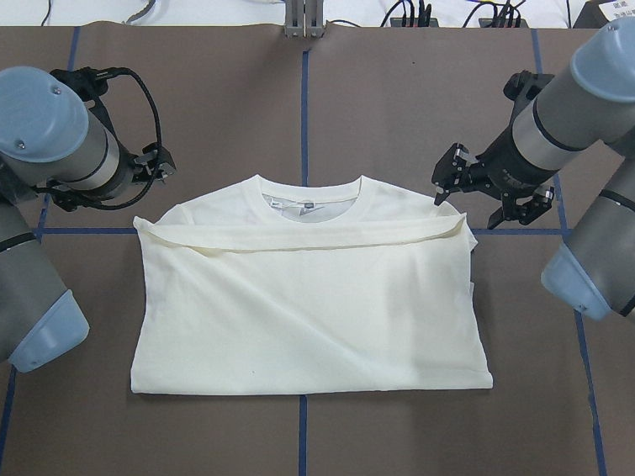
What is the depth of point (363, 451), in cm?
78.6
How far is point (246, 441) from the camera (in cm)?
78.9
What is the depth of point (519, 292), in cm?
86.5
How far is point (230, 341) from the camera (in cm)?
82.0
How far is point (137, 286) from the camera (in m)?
0.863
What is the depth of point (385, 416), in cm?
79.7
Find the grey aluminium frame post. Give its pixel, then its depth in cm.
(304, 18), 98.9 cm
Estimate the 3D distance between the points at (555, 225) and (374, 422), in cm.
41.6
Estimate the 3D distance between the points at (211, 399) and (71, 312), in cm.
30.1
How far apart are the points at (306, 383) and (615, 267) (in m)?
0.409
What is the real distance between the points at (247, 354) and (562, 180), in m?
0.566
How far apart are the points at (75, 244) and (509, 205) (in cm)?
62.8
